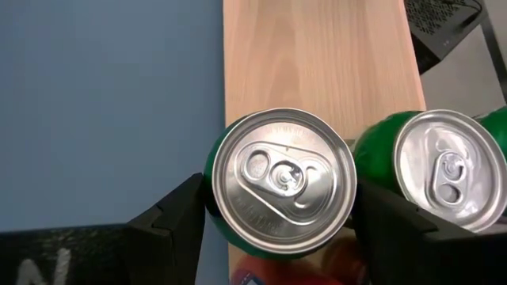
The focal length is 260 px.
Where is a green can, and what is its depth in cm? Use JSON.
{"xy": [280, 181], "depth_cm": 9.2}
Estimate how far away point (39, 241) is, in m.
0.035
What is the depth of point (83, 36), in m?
0.285
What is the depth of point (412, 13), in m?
0.702
